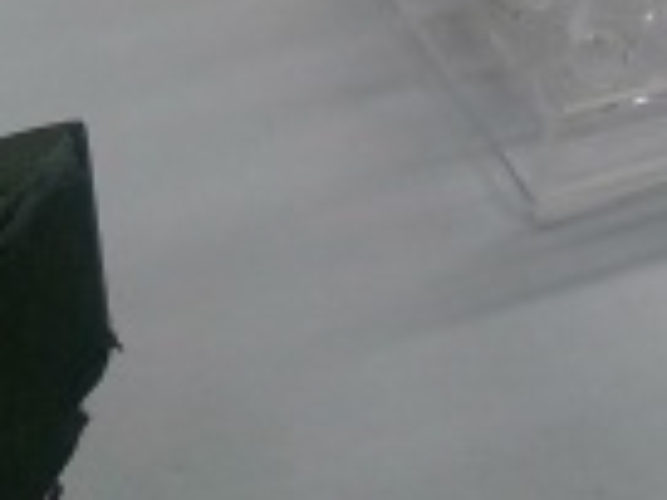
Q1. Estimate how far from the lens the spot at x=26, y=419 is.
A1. 8.2 cm, roughly.

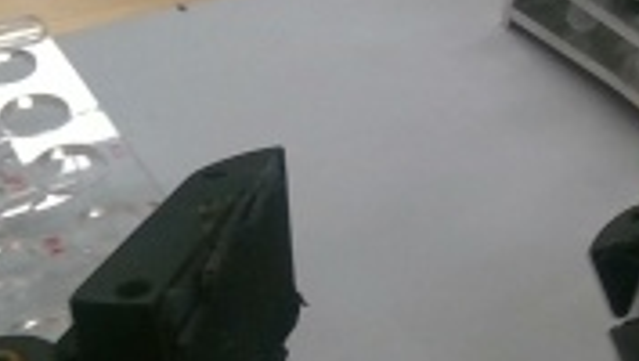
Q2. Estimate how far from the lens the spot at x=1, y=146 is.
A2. 21.5 cm, roughly.

